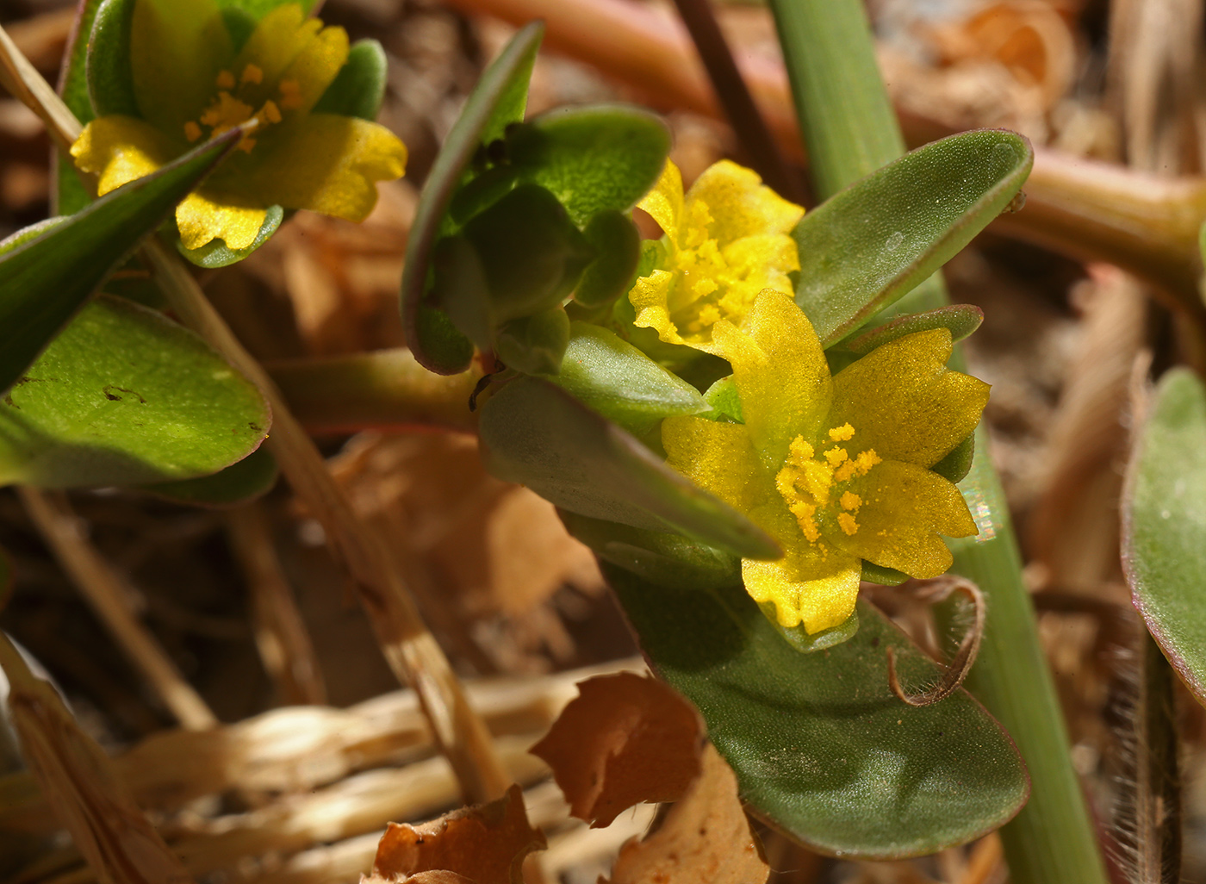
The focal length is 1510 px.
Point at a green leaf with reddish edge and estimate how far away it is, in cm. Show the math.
Pixel: (831, 727)
Edges: (603, 568), (1004, 821)
Span in pixels = sqrt((1004 - 603)**2 + (821 - 568)**2) = 474 px
Physical span ~ 1.3 cm
Distance = focal length * physical span / span in pixels = 1510 * 1.3 / 474 = 4.1 cm
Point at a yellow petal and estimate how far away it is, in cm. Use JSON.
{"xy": [319, 166], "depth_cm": 4.2}
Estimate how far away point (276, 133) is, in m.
0.04
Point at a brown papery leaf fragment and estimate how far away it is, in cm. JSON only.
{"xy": [623, 747], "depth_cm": 4.1}
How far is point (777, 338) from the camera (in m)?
0.04
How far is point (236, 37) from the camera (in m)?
0.04
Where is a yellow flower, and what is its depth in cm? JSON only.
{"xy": [834, 458], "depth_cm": 4.0}
